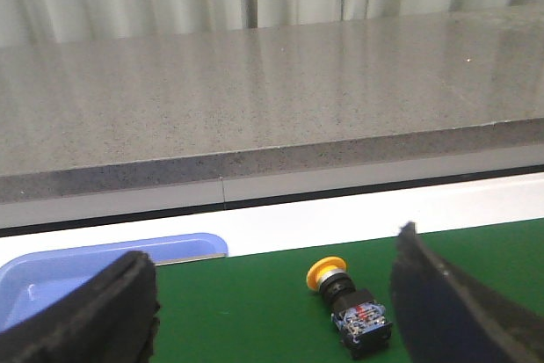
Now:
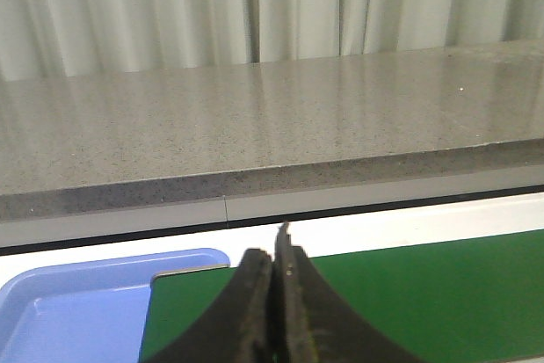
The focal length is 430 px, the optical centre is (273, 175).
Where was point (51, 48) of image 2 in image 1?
[38, 13]
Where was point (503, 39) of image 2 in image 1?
[510, 4]
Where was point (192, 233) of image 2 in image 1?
[188, 214]
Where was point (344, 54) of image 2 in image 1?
[347, 18]
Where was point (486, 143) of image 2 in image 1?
[493, 122]
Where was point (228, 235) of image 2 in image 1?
[225, 218]
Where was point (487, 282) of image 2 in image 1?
[492, 275]
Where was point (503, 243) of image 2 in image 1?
[509, 233]
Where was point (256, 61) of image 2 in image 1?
[253, 26]
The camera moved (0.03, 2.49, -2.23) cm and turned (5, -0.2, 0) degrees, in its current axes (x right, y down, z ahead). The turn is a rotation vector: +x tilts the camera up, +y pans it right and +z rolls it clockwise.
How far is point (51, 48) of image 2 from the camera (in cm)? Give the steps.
In image 1: (38, 13)
Lens distortion: small
With the camera's turn undone = (38, 13) rotated by (-5, 0.2, 0) degrees = (47, 55)
Shift in y = 55 - 48 = 7 px, too small to triangulate
Depth ≈ 114.2 cm
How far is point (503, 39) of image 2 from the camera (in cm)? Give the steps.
In image 1: (510, 4)
Lens distortion: small
With the camera's turn undone = (510, 4) rotated by (-5, 0.2, 0) degrees = (505, 46)
Shift in y = 46 - 39 = 7 px, too small to triangulate
Depth ≈ 126.4 cm
